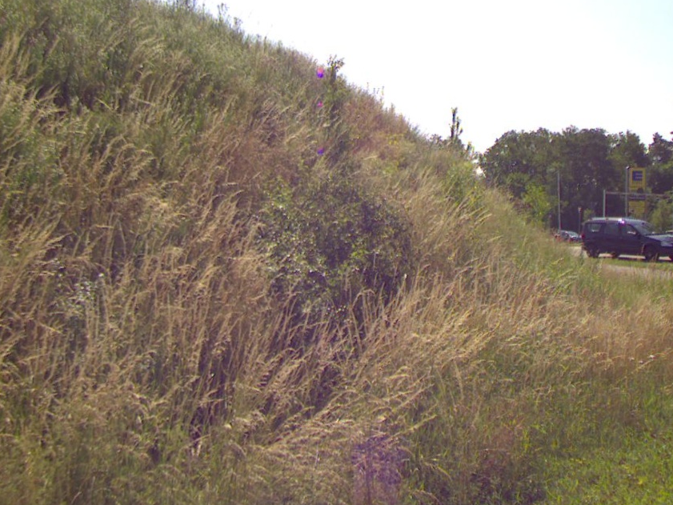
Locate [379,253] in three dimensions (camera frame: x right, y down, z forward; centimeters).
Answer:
(37, 0, 694)

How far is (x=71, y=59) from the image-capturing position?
8489 millimetres

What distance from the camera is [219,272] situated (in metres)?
6.20

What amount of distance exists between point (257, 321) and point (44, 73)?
4.12 m

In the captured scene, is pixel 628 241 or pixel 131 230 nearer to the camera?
pixel 131 230

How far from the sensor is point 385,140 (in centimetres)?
1403

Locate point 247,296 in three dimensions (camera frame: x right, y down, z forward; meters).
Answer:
(-0.63, 0.30, 5.61)

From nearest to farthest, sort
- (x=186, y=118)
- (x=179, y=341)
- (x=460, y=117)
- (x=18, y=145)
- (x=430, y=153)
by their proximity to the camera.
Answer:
(x=179, y=341) < (x=18, y=145) < (x=186, y=118) < (x=430, y=153) < (x=460, y=117)

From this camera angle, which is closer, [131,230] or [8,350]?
[8,350]

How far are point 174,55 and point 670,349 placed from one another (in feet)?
20.9

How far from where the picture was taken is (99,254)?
5.74 metres

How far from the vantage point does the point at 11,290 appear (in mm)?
5176

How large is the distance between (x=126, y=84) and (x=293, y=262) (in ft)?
12.3

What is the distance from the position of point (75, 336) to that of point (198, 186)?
2.93 meters

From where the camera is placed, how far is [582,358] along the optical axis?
794 centimetres

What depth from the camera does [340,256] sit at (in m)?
6.88

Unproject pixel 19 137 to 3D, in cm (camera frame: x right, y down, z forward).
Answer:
(-266, -93, 655)

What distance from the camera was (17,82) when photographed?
793 cm

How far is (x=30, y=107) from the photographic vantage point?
6.86 m

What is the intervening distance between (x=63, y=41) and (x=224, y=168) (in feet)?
7.67

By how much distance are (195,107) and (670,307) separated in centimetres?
680

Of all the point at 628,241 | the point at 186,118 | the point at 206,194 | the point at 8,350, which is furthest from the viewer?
the point at 628,241

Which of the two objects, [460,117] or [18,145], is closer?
[18,145]
